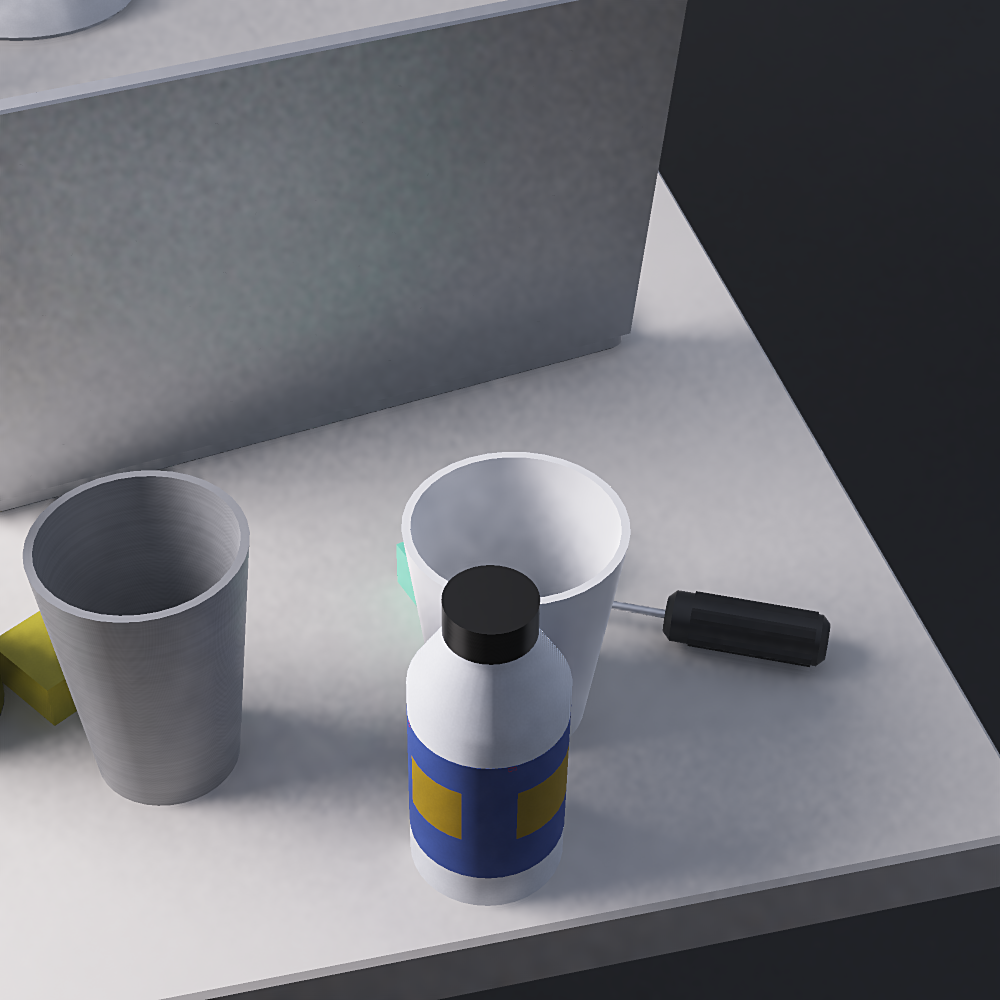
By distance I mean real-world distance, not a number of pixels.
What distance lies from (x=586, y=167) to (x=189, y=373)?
182 millimetres

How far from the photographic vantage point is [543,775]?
58.1cm

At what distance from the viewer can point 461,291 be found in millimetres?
778

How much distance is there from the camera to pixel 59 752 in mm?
663

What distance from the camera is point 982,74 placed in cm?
280.6

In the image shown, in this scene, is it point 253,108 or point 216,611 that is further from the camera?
point 253,108

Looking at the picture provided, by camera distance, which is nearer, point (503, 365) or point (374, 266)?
point (374, 266)

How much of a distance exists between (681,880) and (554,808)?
5.8cm

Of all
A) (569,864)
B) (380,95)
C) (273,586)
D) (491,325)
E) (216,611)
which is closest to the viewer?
(216,611)

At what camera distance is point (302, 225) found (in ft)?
2.34

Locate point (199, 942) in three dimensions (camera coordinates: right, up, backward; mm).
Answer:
(-98, -145, -603)

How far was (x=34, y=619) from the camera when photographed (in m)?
0.69

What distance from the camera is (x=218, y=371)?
0.75 metres

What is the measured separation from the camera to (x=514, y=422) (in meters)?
0.81

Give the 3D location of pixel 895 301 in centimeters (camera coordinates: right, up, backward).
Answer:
(50.4, 25.3, -235.1)

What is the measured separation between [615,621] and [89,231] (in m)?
0.25

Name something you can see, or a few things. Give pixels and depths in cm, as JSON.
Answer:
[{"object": "bottle", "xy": [488, 742], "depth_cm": 56.1}, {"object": "laptop", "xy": [320, 230], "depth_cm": 71.9}]

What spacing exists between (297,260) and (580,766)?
0.23 m
